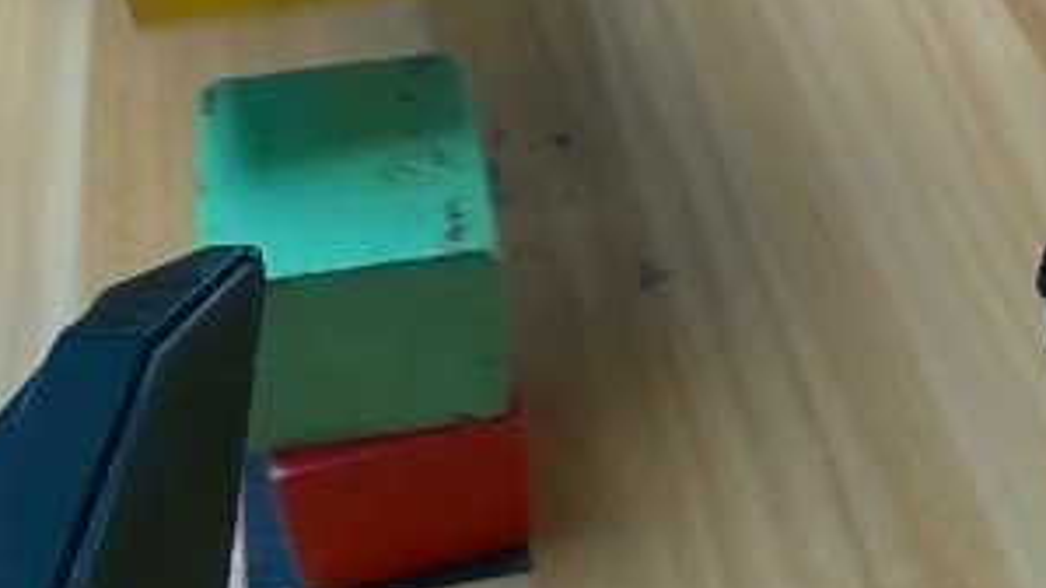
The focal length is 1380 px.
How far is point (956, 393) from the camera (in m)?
0.259
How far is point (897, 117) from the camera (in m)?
0.310
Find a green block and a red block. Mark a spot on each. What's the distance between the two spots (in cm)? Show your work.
Green block: pixel (337, 169), depth ≈ 19.8 cm
Red block: pixel (393, 505), depth ≈ 22.2 cm
Offset across the image ≈ 5.3 cm
Depth offset = 22.2 - 19.8 = 2.4 cm
Distance = sqrt(offset across the image^2 + depth offset^2) = sqrt(5.3^2 + 2.4^2) = 5.8 cm
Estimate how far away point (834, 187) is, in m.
0.296
